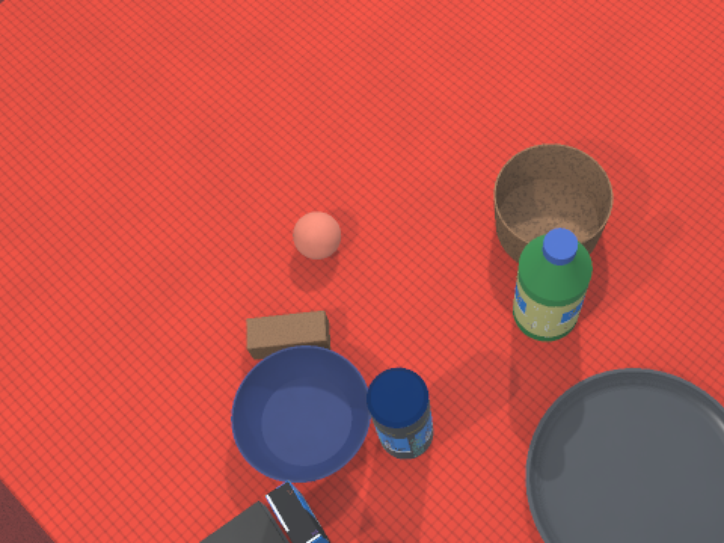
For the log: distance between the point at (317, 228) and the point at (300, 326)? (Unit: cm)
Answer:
10.2
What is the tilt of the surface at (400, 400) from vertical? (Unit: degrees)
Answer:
90
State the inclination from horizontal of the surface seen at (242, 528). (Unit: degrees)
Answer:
0
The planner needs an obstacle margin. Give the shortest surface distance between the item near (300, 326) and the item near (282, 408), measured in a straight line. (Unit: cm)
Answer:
0.6
